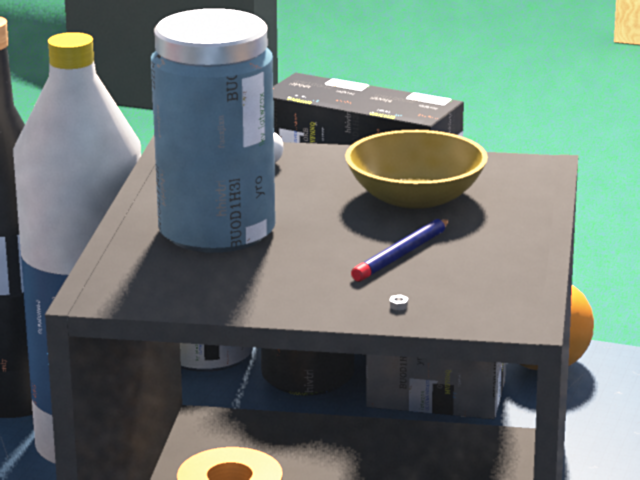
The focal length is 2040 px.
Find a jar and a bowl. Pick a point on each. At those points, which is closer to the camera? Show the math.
Jar: at (213, 130), depth: about 122.8 cm
Bowl: at (416, 165), depth: about 137.1 cm
Compare the depths: 122.8 < 137.1
Answer: jar
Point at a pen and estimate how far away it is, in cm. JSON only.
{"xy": [398, 250], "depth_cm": 125.1}
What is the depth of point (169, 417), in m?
1.492
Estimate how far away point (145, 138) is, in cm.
376.8
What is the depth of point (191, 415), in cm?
152.1
